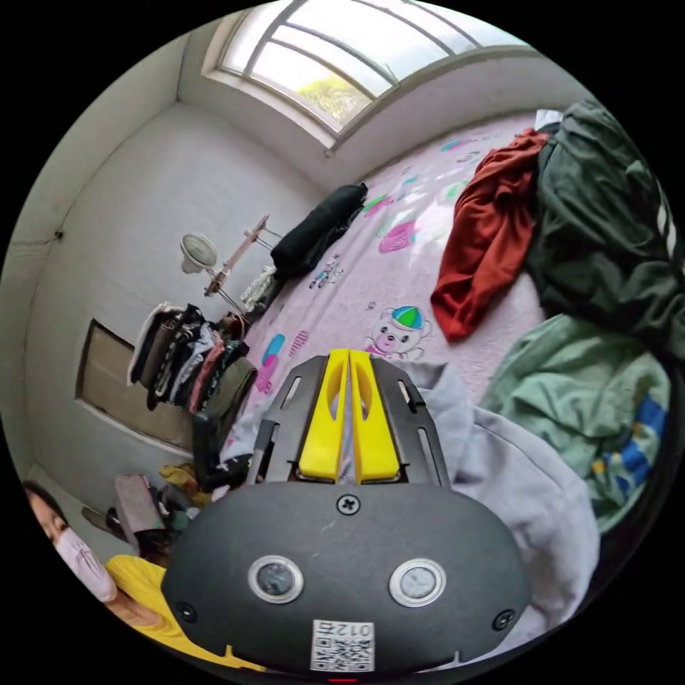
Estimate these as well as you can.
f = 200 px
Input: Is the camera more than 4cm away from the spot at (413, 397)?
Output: Yes
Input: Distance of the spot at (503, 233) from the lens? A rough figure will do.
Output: Depth: 18cm.
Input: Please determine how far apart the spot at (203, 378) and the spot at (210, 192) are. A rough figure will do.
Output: roughly 173cm
